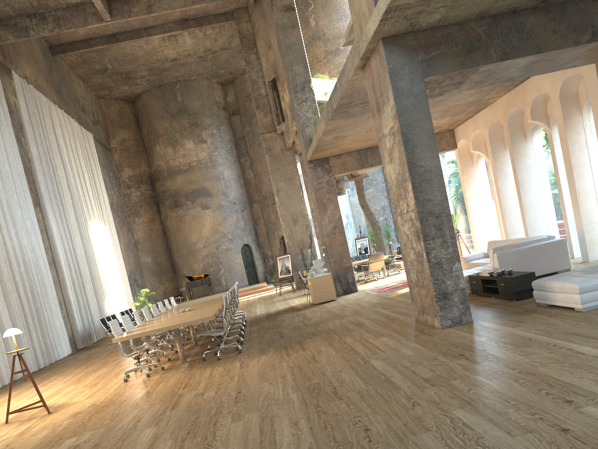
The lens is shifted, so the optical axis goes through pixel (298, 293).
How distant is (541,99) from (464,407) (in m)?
9.13

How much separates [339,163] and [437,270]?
8.22m

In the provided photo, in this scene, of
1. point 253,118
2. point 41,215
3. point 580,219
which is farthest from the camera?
point 253,118

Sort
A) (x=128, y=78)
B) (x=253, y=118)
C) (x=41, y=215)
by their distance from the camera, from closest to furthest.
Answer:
(x=41, y=215), (x=128, y=78), (x=253, y=118)

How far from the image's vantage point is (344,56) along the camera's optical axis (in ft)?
55.1

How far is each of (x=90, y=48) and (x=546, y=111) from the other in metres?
17.6

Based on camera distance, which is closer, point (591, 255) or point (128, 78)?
point (591, 255)

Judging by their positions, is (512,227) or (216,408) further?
(512,227)

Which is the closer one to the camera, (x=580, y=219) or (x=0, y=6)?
(x=580, y=219)

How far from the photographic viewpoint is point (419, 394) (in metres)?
4.41

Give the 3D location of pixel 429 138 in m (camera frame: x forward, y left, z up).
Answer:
(6.70, -1.70, 2.02)

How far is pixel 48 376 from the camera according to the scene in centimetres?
1139

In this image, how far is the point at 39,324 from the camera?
43.6 ft

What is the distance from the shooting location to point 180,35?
21.9 m

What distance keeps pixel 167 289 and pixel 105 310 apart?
9313 mm

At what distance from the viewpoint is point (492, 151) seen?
41.7 feet

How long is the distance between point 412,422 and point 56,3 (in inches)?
595

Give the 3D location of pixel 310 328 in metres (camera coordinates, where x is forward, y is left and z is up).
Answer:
(9.58, -0.22, -0.65)

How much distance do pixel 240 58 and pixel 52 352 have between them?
18.3 m

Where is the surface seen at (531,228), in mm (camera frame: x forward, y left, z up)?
(11906, -5385, 1522)

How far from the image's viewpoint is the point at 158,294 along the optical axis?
2776cm

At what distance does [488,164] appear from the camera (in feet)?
45.2

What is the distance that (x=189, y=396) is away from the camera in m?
6.30
